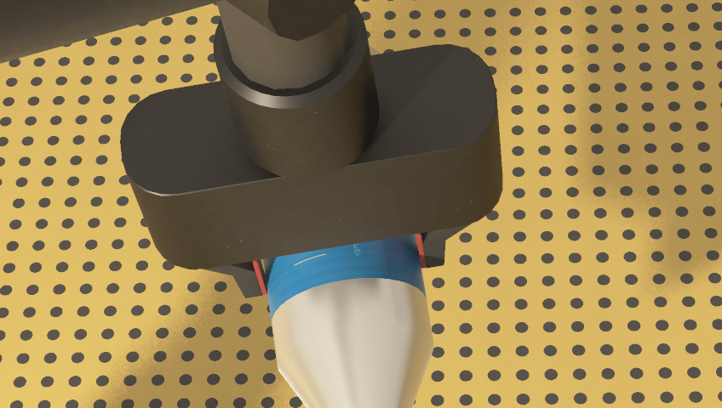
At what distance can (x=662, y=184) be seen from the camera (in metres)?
1.091

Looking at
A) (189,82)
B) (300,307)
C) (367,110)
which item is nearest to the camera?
(367,110)

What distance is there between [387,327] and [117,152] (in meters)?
0.297

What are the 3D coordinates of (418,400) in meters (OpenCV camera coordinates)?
(0.027, 0.092, 1.027)

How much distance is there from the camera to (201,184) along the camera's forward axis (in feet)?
2.595

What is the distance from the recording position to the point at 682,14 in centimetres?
115.6

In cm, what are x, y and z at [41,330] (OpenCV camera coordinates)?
(-15.5, 6.1, 106.5)

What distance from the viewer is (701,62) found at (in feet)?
3.726

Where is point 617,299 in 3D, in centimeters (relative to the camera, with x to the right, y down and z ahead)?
(12.3, 4.6, 105.3)

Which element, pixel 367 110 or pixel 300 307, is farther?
pixel 300 307

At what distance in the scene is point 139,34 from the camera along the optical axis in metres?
1.174

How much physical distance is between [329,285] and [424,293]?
45mm

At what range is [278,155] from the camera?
77.2 cm

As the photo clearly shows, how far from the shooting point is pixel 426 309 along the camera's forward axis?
2.942ft

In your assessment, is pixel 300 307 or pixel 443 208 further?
pixel 300 307

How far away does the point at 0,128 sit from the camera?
1142mm

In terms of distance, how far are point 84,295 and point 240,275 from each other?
0.202 meters

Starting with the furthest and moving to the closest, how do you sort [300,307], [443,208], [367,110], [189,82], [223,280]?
1. [189,82]
2. [223,280]
3. [300,307]
4. [443,208]
5. [367,110]

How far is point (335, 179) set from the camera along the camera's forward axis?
2.613 feet

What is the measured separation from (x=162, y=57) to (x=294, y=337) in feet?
1.056

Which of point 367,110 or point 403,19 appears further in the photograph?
point 403,19

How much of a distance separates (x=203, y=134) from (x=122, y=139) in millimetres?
30

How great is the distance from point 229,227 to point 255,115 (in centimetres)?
7.9
